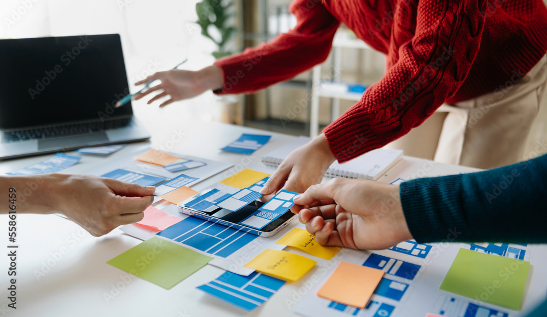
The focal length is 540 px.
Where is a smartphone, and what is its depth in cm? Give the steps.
Pixel: (237, 216)
Edge pixels: (179, 203), (291, 222)
Span in the image = √((291 − 179)² + (222 − 203)²) = 114 px
Physical span ≈ 14.0 cm
Depth = focal length × physical span / span in the image = 540 × 14.0 / 114 = 66.3 cm
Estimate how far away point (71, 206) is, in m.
0.619
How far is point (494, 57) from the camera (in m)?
0.854
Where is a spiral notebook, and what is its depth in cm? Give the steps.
Pixel: (345, 169)
Edge pixels: (264, 155), (396, 163)
Span in the image = √((396 − 264)² + (163 − 155)²) = 132 px
Physical span ≈ 20.1 cm
Depth = focal length × physical span / span in the image = 540 × 20.1 / 132 = 82.2 cm
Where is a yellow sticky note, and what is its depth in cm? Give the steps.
Pixel: (281, 264)
Edge pixels: (245, 264), (313, 266)
Span in the image = √((313 − 245)² + (266 − 264)²) = 68 px
Physical span ≈ 7.1 cm
Depth = focal length × physical span / span in the image = 540 × 7.1 / 68 = 56.4 cm
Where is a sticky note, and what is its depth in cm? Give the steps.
Pixel: (160, 262)
Edge pixels: (106, 262), (207, 263)
Span in the image = √((207 − 106)² + (263 − 262)²) = 101 px
Physical span ≈ 10.9 cm
Depth = focal length × physical span / span in the image = 540 × 10.9 / 101 = 58.3 cm
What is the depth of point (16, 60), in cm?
94.4
